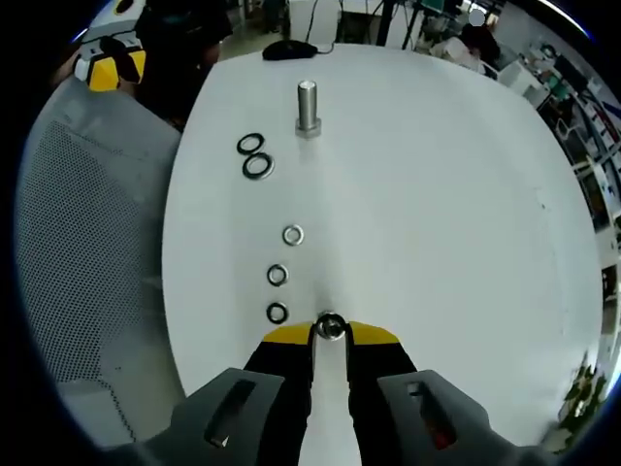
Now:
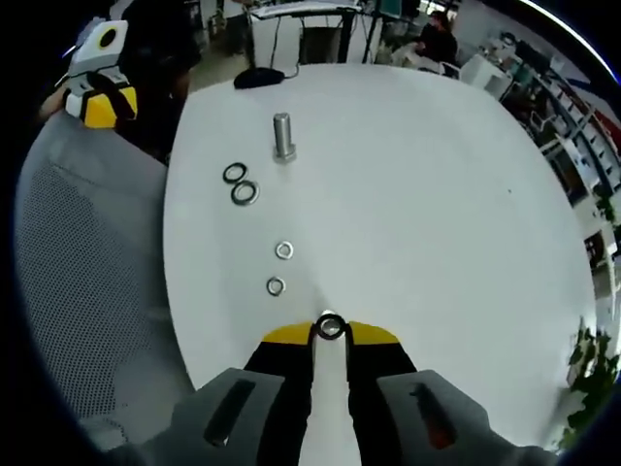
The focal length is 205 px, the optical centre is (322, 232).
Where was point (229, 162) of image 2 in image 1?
[246, 132]
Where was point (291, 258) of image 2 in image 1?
[300, 245]
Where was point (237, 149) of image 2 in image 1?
[256, 119]
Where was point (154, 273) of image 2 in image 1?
[154, 243]
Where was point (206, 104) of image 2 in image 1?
[230, 73]
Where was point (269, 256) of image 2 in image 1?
[276, 240]
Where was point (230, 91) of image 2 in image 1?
[257, 62]
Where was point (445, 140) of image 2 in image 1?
[482, 140]
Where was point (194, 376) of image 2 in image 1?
[180, 356]
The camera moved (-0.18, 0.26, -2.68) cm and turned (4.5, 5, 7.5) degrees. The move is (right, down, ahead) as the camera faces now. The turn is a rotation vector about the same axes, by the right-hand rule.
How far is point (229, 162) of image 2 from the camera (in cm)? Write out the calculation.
Same point in image 1: (246, 132)
Lens distortion: too large to triangulate
Depth by eye: about 25.7 cm
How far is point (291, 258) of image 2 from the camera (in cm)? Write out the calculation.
Same point in image 1: (300, 245)
Lens distortion: small
Corrected for the turn = (300, 245) rotated by (-4.5, -5, -7.5) degrees = (284, 266)
Shift in y = 266 - 258 = 8 px, too small to triangulate
Depth by eye: about 21.1 cm
